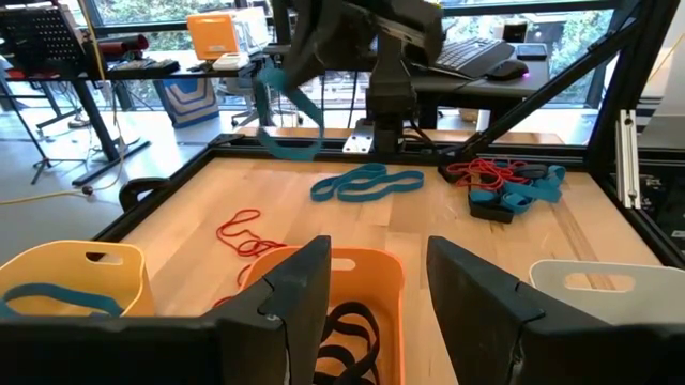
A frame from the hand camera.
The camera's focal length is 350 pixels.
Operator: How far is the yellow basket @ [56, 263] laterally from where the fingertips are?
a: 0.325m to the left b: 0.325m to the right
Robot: a
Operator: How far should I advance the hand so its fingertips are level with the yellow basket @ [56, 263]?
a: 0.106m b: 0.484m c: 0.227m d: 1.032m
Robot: c
